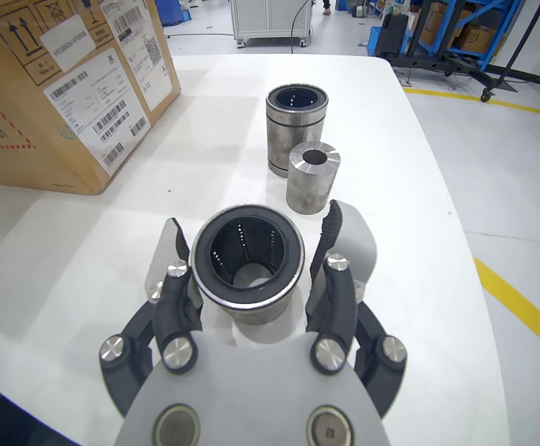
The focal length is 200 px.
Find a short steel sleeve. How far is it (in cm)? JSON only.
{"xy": [313, 178], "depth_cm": 14.4}
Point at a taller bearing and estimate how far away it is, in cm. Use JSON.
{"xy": [296, 126], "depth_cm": 15.9}
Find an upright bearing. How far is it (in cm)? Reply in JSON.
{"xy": [247, 263], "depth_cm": 14.6}
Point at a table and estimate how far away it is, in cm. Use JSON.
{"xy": [211, 105], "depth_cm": 30.7}
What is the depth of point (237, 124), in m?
0.270
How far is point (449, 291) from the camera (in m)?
0.132
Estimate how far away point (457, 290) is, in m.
0.131
